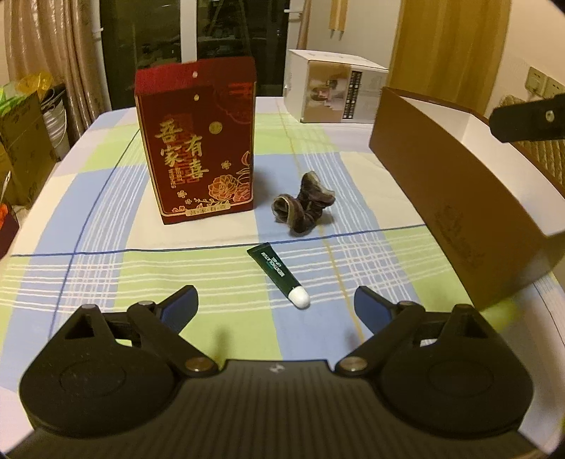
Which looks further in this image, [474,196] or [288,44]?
[288,44]

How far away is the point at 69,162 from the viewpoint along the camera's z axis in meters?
0.363

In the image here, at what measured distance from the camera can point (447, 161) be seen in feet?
0.838

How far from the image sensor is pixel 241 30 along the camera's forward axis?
4.449 ft

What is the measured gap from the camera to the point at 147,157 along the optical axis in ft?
0.716

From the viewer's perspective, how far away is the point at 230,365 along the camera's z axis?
59 millimetres

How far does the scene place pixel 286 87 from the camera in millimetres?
518

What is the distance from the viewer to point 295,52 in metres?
0.457

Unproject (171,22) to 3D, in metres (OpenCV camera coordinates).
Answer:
(-0.640, -1.223, 1.148)

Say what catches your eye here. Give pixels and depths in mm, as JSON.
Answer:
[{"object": "brown velvet scrunchie", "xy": [303, 206], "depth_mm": 277}, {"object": "dark green tube", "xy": [273, 268], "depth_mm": 243}, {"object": "red gift bag", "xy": [197, 149], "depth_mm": 230}, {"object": "white carton", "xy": [332, 88], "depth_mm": 451}]

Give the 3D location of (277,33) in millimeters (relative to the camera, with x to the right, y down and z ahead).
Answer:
(-2, -1256, 1398)

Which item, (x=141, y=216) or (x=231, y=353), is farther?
(x=141, y=216)

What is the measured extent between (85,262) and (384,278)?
31.9 centimetres

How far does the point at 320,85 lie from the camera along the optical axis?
1.453 ft

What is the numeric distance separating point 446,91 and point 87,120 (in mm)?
1697

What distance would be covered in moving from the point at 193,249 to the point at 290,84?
0.412 metres

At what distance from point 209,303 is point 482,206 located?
0.282 metres
